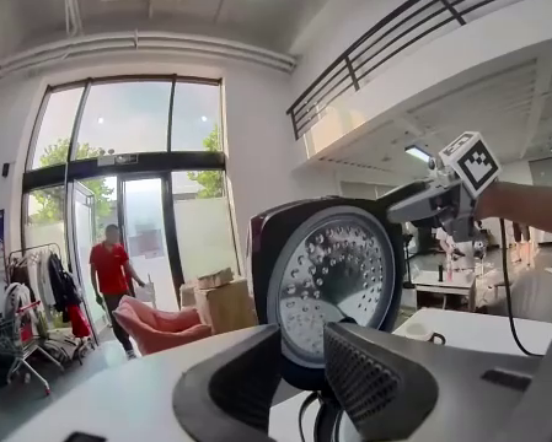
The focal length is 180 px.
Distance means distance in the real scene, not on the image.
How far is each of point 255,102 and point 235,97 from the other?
0.397 meters

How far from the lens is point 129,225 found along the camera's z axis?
247.3 cm

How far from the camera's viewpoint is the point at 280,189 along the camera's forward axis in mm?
3385

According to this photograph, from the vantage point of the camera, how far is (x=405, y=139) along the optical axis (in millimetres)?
2855

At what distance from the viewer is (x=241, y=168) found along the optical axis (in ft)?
10.212

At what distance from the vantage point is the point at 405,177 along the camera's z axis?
17.775 feet

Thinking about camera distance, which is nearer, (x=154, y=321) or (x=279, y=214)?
(x=279, y=214)

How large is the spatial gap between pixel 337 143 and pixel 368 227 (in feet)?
8.748

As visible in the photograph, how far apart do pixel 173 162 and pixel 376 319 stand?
3364mm

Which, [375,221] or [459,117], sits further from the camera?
[459,117]

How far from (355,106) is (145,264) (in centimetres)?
368.0

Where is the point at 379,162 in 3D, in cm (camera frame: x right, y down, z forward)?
(257.8, -153.2, 418.2)

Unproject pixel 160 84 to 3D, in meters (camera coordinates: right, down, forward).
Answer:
(-2.263, -2.622, 2.895)

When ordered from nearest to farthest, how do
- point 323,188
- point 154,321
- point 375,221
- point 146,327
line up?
point 375,221
point 146,327
point 154,321
point 323,188

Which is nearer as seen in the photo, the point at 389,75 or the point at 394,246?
the point at 394,246

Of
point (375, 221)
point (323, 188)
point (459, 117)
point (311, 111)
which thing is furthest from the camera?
point (323, 188)

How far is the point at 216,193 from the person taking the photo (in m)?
3.145

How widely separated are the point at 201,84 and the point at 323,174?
320.4cm

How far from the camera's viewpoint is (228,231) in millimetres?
3118

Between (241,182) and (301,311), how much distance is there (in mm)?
3027

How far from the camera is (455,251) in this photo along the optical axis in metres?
1.289

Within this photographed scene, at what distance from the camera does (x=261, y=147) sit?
3.326 metres

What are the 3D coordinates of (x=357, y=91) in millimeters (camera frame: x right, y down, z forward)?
(1003, -1721, 2022)
